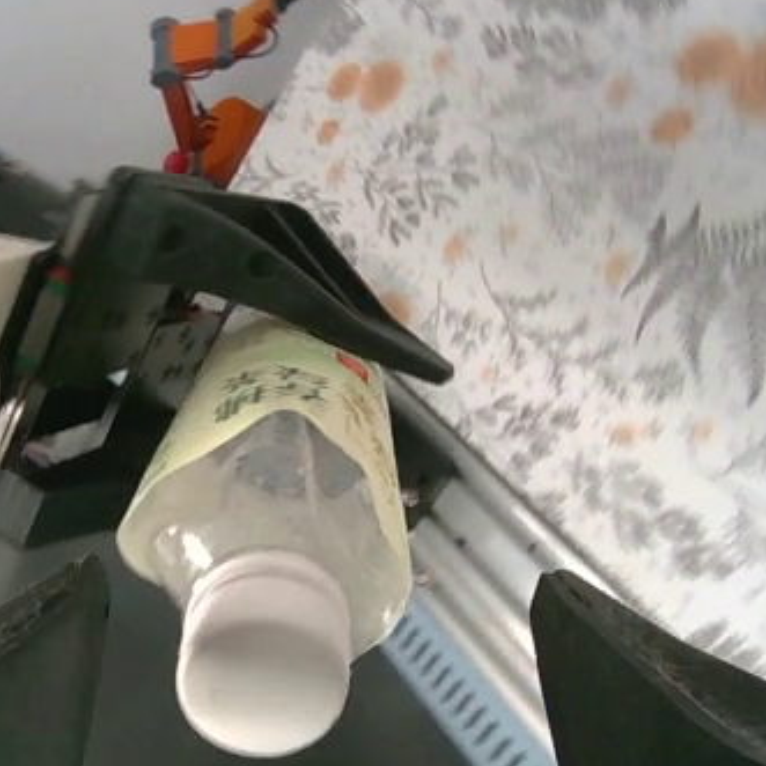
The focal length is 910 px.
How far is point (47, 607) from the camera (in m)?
0.12
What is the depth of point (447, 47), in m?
0.62
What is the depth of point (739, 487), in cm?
44.7
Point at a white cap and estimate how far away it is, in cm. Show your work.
Position in the image: (262, 660)
Endpoints: (254, 755), (278, 548)
Size in pixels = √((278 - 254)² + (755 - 548)²) = 208 px
Actual size ≈ 3.7 cm
Depth = focal length × actual size / size in pixels = 910 × 3.7 / 208 = 16.2 cm
